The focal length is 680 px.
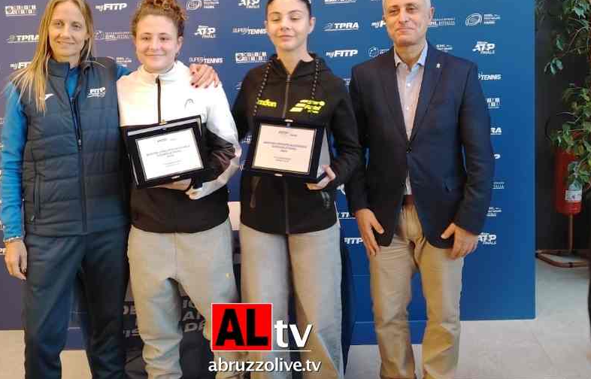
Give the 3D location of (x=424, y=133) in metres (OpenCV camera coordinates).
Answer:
(0.48, -0.21, 2.50)

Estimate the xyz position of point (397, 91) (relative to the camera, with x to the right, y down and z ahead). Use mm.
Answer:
(384, -371, 2544)

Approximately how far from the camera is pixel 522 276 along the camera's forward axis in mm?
3759

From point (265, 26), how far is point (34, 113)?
5.21 feet

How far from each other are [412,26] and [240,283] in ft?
3.99

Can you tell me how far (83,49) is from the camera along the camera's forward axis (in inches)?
98.2

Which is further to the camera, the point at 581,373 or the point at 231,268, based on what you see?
the point at 581,373

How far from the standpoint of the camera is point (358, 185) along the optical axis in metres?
2.62

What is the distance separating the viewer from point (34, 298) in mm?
2439

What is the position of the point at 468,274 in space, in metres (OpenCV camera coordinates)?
(0.95, 0.46, 3.76)

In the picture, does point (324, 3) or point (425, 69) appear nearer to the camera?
point (425, 69)

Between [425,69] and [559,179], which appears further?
[559,179]

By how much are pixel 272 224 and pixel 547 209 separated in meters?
3.22

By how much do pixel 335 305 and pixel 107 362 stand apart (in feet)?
3.01

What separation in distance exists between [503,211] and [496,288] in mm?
438

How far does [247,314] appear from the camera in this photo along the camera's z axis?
255 cm

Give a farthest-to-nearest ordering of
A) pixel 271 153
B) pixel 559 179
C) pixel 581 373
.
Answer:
pixel 559 179 → pixel 581 373 → pixel 271 153

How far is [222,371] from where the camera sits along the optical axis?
105 inches

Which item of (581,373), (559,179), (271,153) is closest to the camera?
(271,153)

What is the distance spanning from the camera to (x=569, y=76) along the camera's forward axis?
15.8ft

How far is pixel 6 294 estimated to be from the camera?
3.91 m

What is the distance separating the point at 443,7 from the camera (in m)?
3.52

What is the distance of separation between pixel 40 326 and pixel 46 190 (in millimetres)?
496
